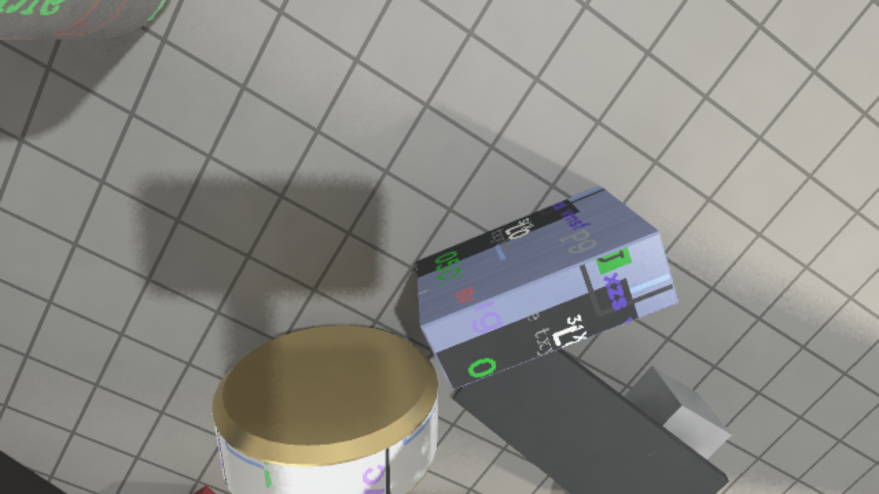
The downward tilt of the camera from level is 68 degrees.
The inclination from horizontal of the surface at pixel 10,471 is 90 degrees.
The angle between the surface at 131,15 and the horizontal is 90 degrees.
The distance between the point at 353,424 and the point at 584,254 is 3.8 inches.
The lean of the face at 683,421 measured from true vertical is 90 degrees.
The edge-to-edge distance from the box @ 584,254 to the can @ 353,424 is 0.3 inches.
